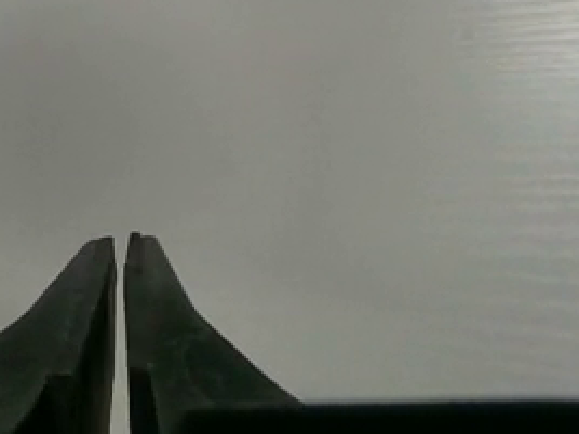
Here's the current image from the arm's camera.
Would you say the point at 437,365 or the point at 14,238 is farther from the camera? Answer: Between the point at 437,365 and the point at 14,238, the greater distance from the camera belongs to the point at 14,238.
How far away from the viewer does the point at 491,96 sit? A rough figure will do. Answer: The range from the camera to the point at 491,96 is 249 millimetres.
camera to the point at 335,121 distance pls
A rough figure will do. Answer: The distance between the lens and the point at 335,121 is 261 millimetres.
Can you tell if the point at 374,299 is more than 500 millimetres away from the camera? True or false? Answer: False.
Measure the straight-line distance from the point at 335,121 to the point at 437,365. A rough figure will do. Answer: As the crow flies, the point at 335,121 to the point at 437,365 is 75 millimetres.
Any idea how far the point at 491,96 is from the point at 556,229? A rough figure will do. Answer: The real-world distance between the point at 491,96 and the point at 556,229 is approximately 40 millimetres.
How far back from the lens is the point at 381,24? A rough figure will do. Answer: From the lens, the point at 381,24 is about 259 millimetres away.
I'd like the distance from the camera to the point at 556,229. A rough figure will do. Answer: From the viewpoint of this photo, the point at 556,229 is 242 millimetres away.
